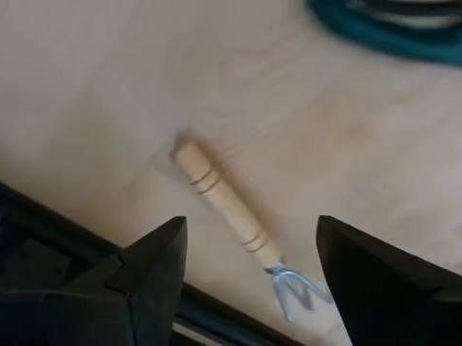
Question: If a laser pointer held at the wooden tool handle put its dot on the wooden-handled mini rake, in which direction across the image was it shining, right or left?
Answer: Right

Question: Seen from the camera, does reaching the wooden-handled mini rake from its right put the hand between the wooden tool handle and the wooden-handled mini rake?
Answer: No

